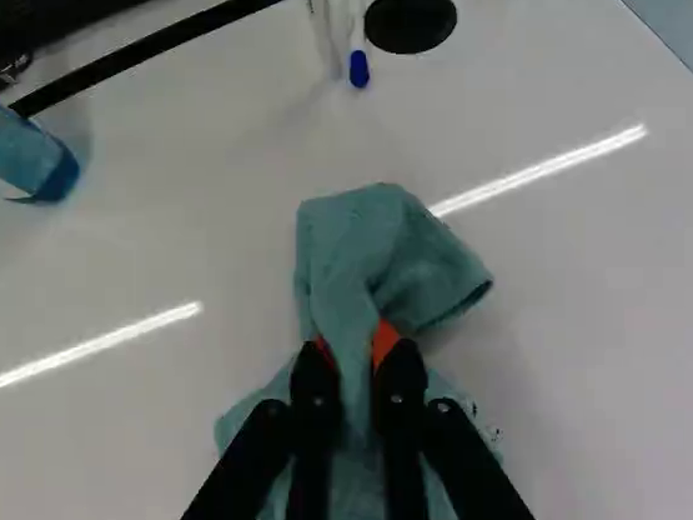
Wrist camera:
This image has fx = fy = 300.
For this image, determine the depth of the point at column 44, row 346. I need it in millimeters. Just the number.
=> 245
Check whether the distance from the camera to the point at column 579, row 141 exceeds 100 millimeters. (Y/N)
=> Y
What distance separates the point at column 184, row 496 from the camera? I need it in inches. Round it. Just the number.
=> 8
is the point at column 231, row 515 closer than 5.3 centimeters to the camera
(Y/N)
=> N
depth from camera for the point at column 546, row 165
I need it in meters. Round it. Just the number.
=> 0.24
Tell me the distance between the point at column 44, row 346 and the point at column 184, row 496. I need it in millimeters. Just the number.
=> 174
